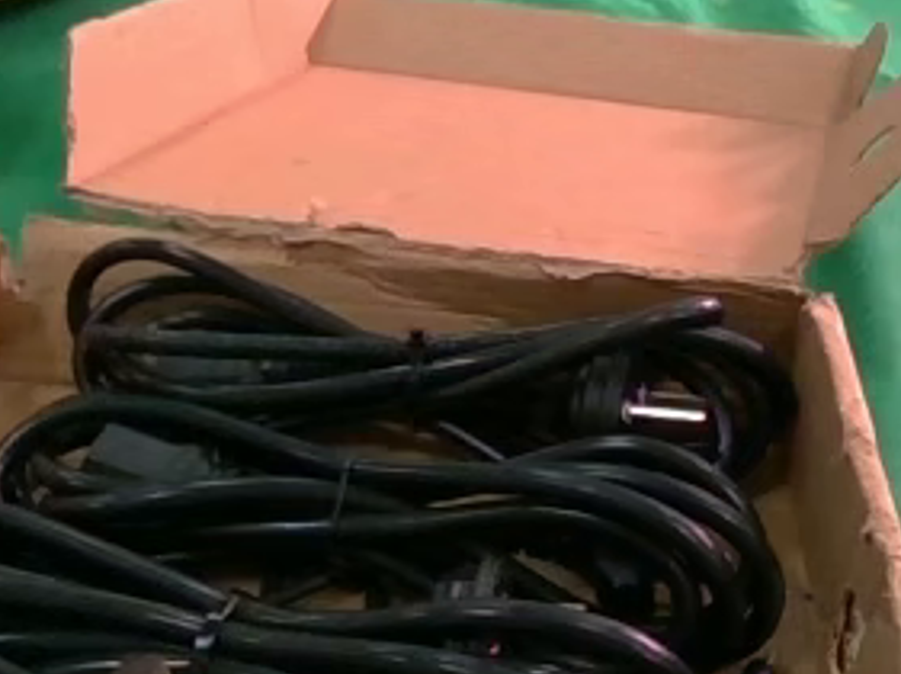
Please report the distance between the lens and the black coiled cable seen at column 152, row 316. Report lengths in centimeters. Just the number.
35.5
